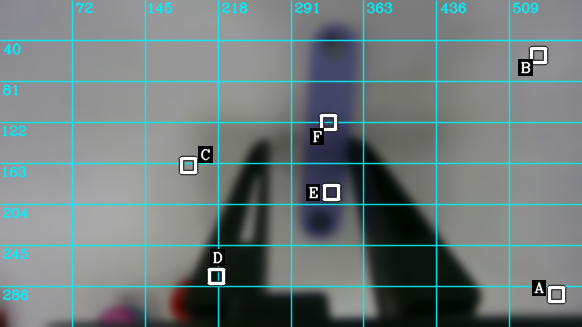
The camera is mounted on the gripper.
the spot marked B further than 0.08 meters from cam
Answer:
Yes.
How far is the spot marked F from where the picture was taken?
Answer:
Approximately 0.112 meters.
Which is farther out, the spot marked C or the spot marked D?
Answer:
The spot marked C.
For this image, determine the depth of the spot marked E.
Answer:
Approximately 0.118 meters.
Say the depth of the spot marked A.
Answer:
Approximately 0.131 meters.
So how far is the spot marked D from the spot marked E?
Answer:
Approximately 0.062 meters.
